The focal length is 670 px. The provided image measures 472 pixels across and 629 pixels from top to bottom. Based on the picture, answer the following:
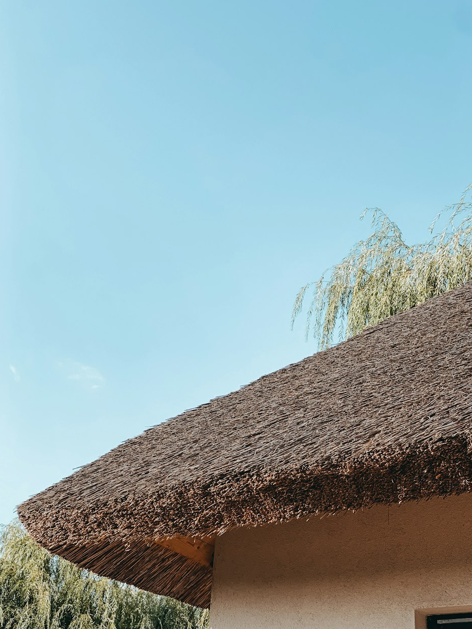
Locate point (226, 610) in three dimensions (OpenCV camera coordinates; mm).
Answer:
(-45, 1364, 3089)

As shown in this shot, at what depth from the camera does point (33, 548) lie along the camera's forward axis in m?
8.32

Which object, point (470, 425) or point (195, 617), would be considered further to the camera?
point (195, 617)

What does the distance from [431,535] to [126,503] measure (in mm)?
1197

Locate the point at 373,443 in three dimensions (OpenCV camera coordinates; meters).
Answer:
(0.42, 0.40, 2.06)

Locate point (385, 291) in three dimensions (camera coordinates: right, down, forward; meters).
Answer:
(1.67, -0.26, 7.41)

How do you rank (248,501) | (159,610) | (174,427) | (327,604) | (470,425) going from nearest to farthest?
(470,425) → (248,501) → (327,604) → (174,427) → (159,610)

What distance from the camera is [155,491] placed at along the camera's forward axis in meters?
2.55

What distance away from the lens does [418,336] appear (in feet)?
11.4

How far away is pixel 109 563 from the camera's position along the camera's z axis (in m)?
3.52

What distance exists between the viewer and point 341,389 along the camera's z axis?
297 cm

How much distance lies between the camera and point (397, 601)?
8.45 feet

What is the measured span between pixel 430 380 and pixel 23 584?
699 cm

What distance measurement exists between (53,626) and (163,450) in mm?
5629

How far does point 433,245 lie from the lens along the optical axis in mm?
7213

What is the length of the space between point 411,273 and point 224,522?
527 centimetres

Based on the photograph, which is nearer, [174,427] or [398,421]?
[398,421]

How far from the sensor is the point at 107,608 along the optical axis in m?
7.87

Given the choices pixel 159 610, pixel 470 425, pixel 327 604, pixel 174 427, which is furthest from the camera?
pixel 159 610

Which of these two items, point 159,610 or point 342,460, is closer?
point 342,460

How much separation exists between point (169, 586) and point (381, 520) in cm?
189

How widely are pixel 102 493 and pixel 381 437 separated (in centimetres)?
129

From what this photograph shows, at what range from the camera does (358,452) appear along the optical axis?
6.74 feet
